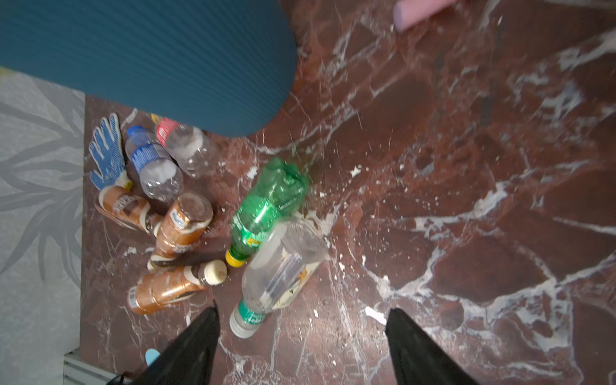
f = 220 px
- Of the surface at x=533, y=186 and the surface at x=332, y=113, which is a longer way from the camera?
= surface at x=332, y=113
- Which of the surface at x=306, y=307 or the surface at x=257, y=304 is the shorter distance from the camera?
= surface at x=257, y=304
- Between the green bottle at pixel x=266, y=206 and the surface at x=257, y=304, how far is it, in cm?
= 10.4
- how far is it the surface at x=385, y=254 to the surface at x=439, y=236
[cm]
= 5.7
